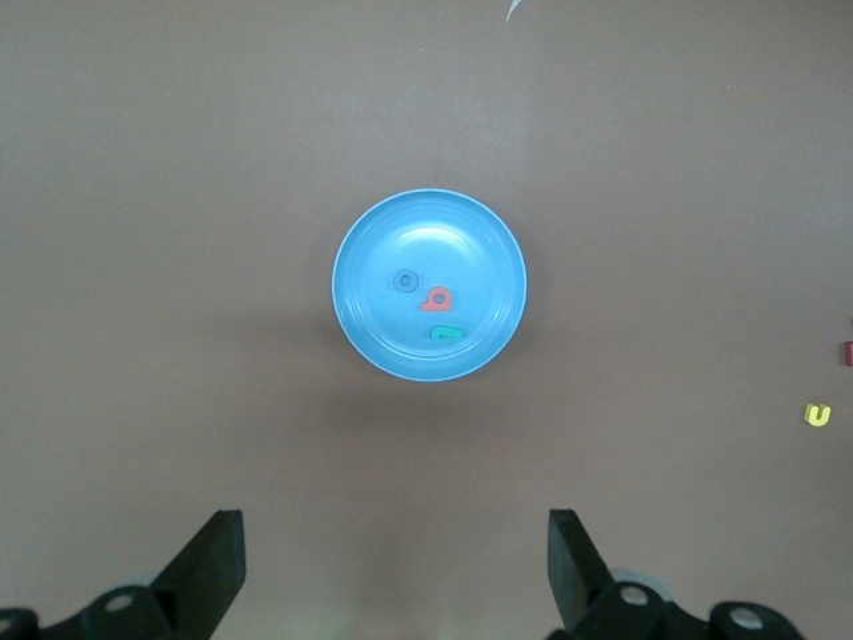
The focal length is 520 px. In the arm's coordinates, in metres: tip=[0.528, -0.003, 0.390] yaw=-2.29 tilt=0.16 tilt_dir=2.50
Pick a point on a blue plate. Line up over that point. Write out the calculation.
Blue plate: at (428, 276)
Going straight down, the gripper lands at: (415, 294)
Error right in the picture ≈ 0.014 m
Error up in the picture ≈ 0.019 m
Picture right, in the arm's axes = (cos(yaw), sin(yaw)) = (cos(-2.29), sin(-2.29)) = (-0.659, -0.752)
Picture up, in the arm's axes = (-sin(yaw), cos(yaw)) = (0.752, -0.659)
Move = error right · picture right + error up · picture up = 0.014 · (-0.659, -0.752) + 0.019 · (0.752, -0.659) = (0.005, -0.023) m
Target = tip + move = (0.528, -0.003) + (0.005, -0.023) = (0.533, -0.026) m
Length of the move = √(0.005² + (-0.023)²) = 0.024 m
Lined up before the move (within 0.02 m)? 0.024 ≥ 0.02, so no
